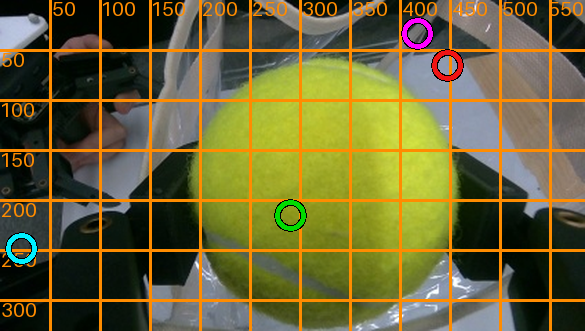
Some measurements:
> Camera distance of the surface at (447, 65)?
382 millimetres
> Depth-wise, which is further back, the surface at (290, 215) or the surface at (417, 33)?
The surface at (417, 33)
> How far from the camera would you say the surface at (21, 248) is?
975 millimetres
